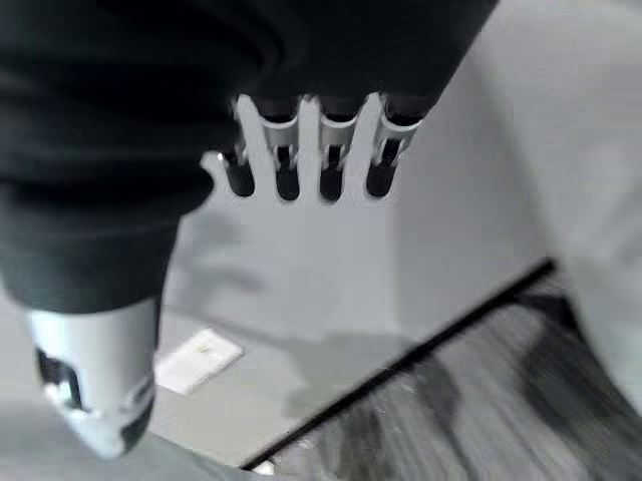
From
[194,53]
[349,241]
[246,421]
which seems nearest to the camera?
[194,53]

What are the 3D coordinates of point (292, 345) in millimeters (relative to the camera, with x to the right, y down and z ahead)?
(-24, 163, 576)

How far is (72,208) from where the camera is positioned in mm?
61

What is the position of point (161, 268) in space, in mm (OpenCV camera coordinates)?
(-39, 3, 85)

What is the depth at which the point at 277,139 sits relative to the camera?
157 mm

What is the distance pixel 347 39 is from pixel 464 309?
24.39 inches

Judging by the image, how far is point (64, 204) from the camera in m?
0.060

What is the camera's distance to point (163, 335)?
51.3 cm

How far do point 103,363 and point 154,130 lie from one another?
66 mm

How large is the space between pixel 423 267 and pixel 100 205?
0.520 m

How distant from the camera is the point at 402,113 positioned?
11.4 centimetres

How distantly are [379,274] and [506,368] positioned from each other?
0.843ft

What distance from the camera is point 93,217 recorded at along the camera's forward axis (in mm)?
63

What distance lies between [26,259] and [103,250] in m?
0.015

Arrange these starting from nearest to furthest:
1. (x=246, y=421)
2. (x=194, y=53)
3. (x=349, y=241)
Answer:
1. (x=194, y=53)
2. (x=349, y=241)
3. (x=246, y=421)

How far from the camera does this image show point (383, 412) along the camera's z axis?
0.628 meters

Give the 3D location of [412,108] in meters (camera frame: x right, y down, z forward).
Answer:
(0.036, -0.049, 0.106)

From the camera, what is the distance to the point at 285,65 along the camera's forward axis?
0.222 ft

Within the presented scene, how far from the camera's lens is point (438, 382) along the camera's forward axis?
0.581 meters

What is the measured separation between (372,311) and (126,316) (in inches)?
20.18

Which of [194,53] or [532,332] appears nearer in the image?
[194,53]

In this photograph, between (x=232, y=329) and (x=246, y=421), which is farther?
(x=246, y=421)
